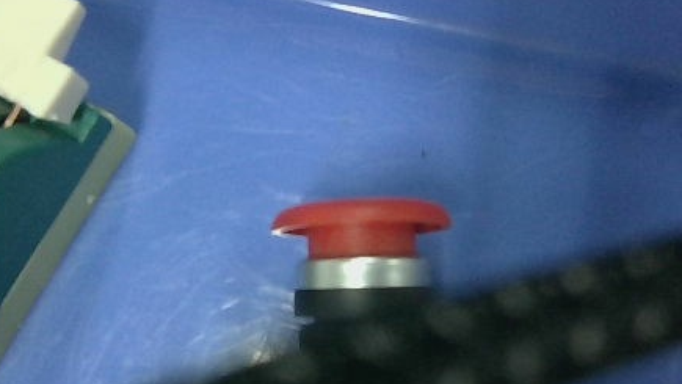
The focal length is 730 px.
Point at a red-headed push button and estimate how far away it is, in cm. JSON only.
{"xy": [370, 226], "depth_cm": 14.8}
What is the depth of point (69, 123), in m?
0.157
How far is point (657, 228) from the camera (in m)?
0.169
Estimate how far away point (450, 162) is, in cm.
17.5
